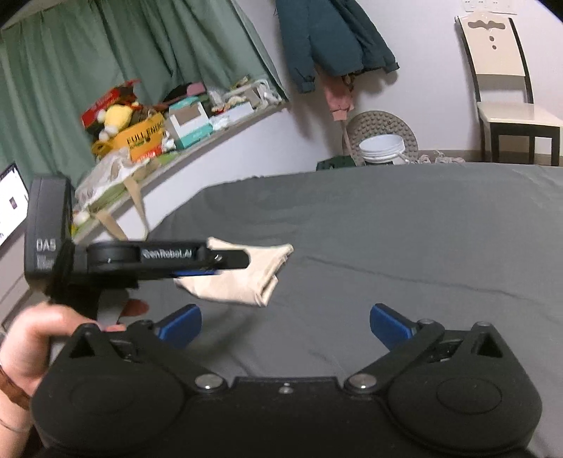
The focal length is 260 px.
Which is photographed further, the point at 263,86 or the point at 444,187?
the point at 263,86

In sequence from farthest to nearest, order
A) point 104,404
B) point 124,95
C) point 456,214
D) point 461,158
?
1. point 461,158
2. point 124,95
3. point 456,214
4. point 104,404

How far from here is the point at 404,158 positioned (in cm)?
121.3

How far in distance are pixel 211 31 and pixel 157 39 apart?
436 millimetres

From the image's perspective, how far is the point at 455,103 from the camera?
1.09 meters

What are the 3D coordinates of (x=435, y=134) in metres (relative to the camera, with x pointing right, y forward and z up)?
(0.908, 1.299, 0.662)

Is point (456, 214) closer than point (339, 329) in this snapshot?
No

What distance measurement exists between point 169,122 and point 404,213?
0.94 metres

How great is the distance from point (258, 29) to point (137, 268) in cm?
146.5

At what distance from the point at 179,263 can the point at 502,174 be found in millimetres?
544

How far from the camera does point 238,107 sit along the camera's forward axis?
107.5 cm

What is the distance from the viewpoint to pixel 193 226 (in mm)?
648

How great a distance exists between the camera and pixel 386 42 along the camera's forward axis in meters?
1.05

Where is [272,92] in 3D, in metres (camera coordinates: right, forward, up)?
(-0.071, 1.153, 0.756)

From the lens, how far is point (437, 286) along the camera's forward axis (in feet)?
0.87

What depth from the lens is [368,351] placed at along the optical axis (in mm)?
241

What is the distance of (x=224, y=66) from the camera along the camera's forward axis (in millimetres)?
1156

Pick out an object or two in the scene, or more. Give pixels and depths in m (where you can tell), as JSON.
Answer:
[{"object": "chair", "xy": [516, 112]}, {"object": "white bucket", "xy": [381, 148], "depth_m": 1.192}, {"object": "grey bed sheet", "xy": [404, 239], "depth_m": 0.346}, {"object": "cluttered ledge", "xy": [169, 134], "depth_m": 0.926}]
